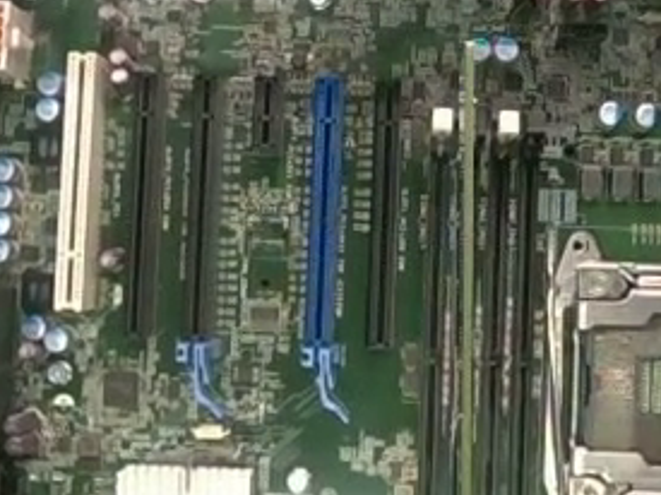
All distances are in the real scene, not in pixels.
Operator: Let me check the distance from the spot at pixel (162, 383) to the spot at pixel (66, 318).
Robot: I get 4.0 centimeters.
Operator: How far does the spot at pixel (70, 296) sit from the spot at pixel (441, 114)?
Robot: That's roughly 13.6 centimeters.
Operator: How far off is the spot at pixel (20, 138) from whoever took this picture?
Robot: 33.6 centimeters.
Operator: Is the separation between the spot at pixel (441, 114) and the camera under 80 centimeters?
Robot: yes
